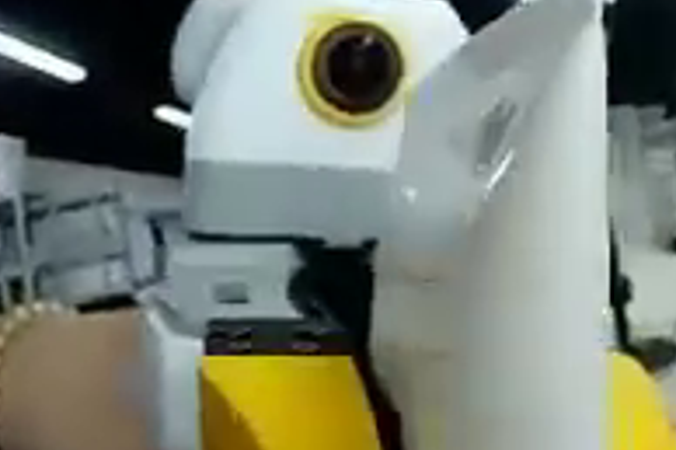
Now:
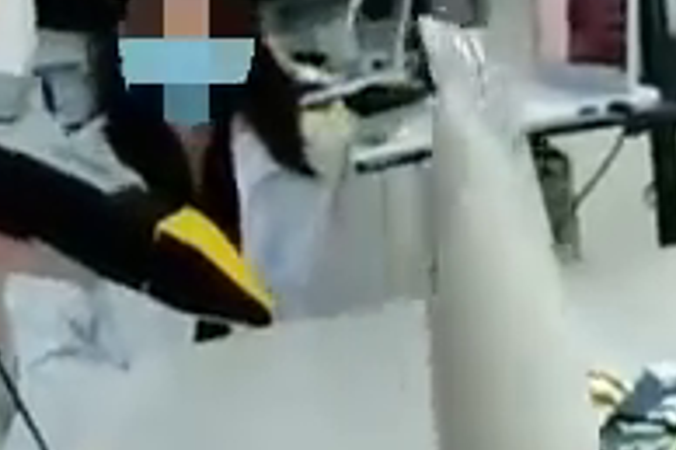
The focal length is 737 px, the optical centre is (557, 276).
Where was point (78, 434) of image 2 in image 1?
out of view
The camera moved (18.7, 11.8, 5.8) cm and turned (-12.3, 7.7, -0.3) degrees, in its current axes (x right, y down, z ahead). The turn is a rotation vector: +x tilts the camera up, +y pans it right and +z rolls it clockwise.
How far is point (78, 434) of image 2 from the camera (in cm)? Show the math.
Same point in image 1: out of view, so can't triangulate
Depth ≈ 39.6 cm
